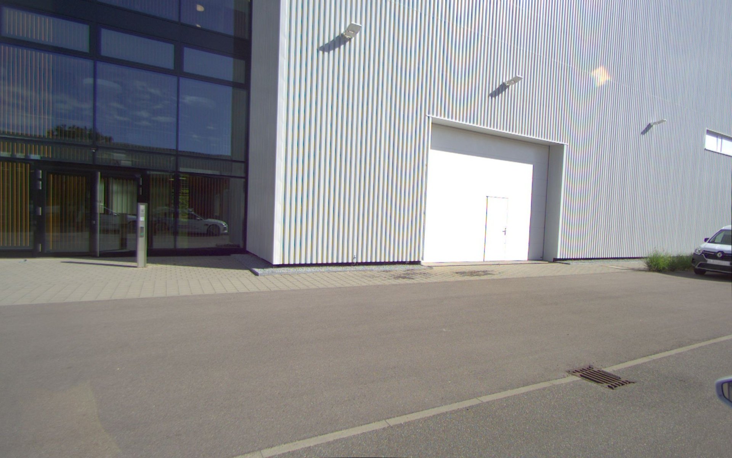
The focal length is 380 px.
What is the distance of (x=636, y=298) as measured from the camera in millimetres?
8168

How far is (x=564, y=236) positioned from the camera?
48.6 ft

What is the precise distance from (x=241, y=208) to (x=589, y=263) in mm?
12708

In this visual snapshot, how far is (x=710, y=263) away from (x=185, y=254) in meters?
17.0

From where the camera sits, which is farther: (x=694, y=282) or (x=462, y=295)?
(x=694, y=282)

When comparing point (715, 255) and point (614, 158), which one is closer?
point (715, 255)

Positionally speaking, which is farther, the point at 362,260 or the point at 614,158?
the point at 614,158

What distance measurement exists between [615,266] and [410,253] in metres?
7.55

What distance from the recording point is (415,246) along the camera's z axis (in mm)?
11403

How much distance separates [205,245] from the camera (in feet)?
39.8

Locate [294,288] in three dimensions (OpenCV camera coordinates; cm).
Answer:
(-143, 106, 727)

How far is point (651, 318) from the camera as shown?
21.7 feet

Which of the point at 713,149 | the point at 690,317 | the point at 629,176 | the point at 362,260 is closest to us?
the point at 690,317

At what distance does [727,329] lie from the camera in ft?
20.4

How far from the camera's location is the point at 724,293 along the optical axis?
930cm

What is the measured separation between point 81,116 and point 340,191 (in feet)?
25.0

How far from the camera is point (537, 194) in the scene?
14886 mm

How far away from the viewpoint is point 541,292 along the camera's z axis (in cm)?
822

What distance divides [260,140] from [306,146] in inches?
72.6

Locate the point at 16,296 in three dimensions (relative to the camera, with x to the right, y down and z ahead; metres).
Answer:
(-5.41, 0.95, 5.77)

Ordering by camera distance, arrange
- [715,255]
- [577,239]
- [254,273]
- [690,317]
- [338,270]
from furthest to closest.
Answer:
[577,239] → [715,255] → [338,270] → [254,273] → [690,317]

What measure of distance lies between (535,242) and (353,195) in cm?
861

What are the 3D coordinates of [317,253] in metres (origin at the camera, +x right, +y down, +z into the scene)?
(-1.38, 0.56, 9.95)
